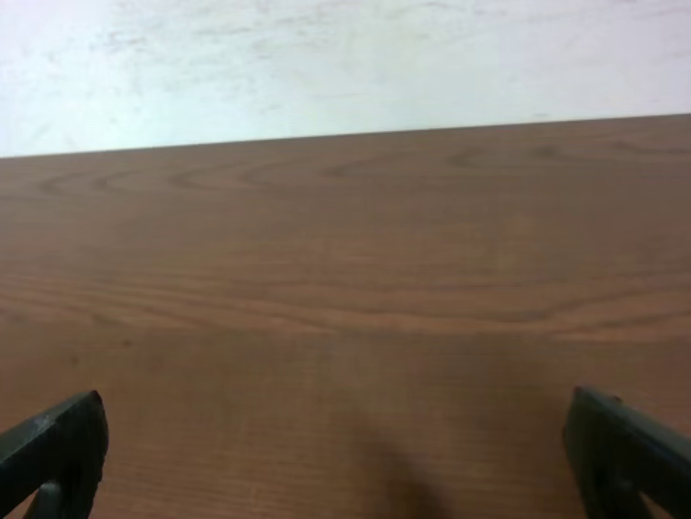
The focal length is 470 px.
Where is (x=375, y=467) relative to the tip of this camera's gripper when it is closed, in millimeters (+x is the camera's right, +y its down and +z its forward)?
(18, 75, 151)

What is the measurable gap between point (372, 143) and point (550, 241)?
0.883 ft

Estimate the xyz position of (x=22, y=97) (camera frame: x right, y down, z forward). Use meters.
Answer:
(-0.466, -0.233, 0.653)

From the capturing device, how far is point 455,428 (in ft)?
0.849

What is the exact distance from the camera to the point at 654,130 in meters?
0.510

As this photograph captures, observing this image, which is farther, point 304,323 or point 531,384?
point 304,323

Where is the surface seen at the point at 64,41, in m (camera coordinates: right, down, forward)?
(-0.368, -0.286, 0.595)

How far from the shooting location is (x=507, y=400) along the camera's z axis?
269 mm

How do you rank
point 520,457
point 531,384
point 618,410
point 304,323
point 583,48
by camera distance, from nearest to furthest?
1. point 618,410
2. point 520,457
3. point 531,384
4. point 304,323
5. point 583,48

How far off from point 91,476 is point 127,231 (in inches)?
16.95

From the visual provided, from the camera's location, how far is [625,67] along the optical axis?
0.518m

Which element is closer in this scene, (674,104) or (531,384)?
(531,384)

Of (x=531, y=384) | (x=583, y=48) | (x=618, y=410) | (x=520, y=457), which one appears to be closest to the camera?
(x=618, y=410)

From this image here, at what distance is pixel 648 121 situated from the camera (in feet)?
1.731

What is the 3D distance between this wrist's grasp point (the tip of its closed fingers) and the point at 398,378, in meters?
0.202

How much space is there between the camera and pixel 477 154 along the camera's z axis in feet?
1.693

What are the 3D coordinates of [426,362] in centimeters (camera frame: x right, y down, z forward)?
(5.1, 6.5, 29.7)

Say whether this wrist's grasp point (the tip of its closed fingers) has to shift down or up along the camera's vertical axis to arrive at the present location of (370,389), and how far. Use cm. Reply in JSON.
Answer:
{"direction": "down", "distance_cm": 4.5}

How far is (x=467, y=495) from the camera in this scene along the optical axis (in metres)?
0.230

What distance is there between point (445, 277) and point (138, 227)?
32.1cm

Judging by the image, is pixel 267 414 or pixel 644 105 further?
pixel 644 105

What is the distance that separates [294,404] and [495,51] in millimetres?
452

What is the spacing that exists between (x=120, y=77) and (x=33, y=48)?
0.399ft

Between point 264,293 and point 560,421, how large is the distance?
8.79 inches

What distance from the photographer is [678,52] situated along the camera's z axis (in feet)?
1.646

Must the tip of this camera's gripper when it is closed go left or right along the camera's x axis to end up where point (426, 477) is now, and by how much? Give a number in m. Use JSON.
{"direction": "right", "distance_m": 0.044}

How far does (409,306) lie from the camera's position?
339 millimetres
